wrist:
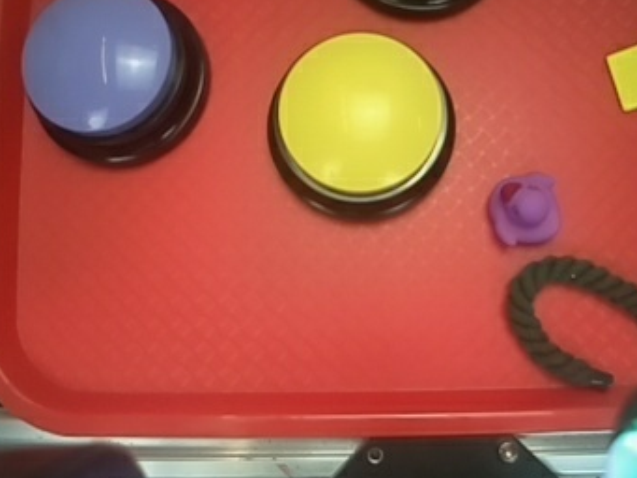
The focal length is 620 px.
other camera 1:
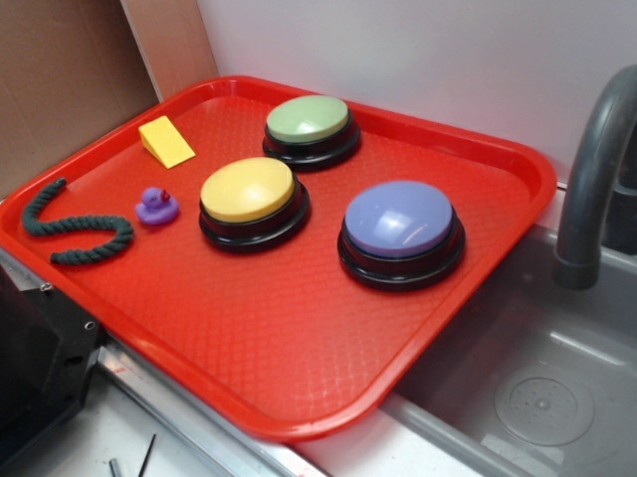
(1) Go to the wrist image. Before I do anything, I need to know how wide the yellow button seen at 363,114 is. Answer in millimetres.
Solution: Looks like 79 millimeters.
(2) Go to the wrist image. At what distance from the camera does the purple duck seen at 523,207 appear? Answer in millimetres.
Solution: I'd say 276 millimeters.
